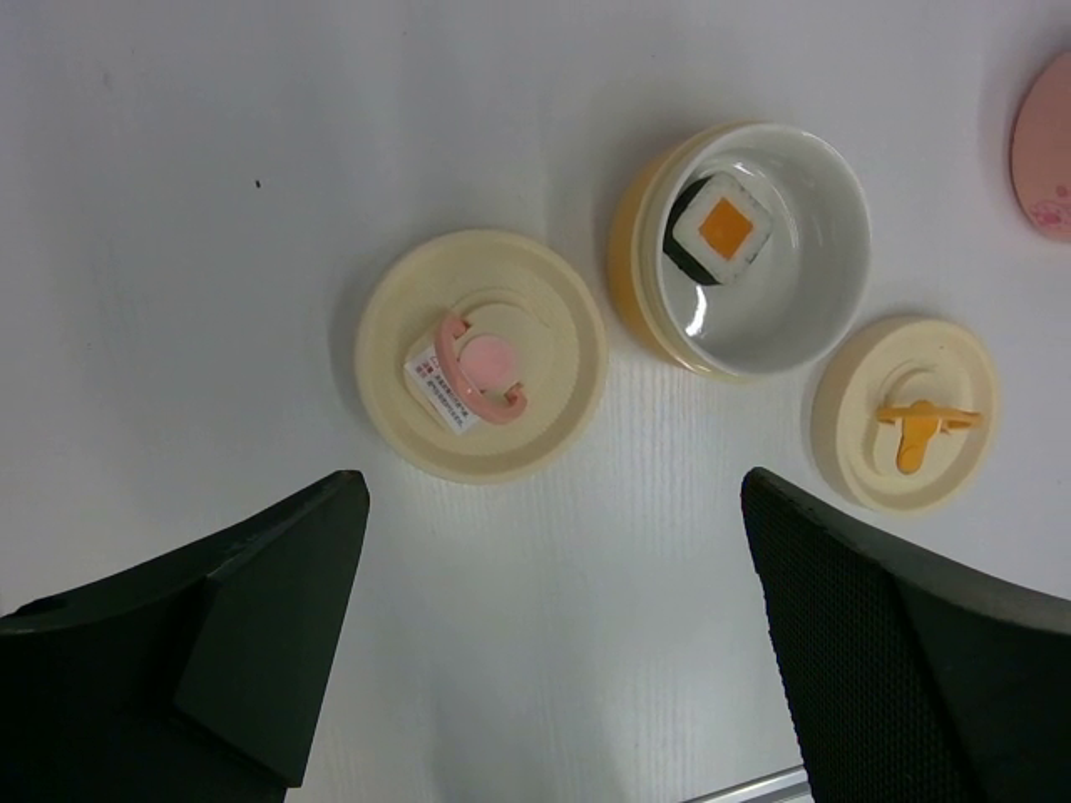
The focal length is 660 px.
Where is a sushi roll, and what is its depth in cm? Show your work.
Pixel: (720, 226)
Edge pixels: (678, 266), (750, 194)
Span in pixels = sqrt((750 - 678)^2 + (266 - 194)^2) = 102 px
Physical span ≈ 4.5 cm
Distance from the camera = focal length * physical span / span in pixels = 660 * 4.5 / 102 = 29.1 cm
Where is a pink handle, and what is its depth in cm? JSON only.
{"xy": [452, 327], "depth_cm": 28.0}
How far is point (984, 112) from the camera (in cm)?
36.3
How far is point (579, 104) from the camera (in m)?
0.300
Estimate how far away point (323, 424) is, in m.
0.293
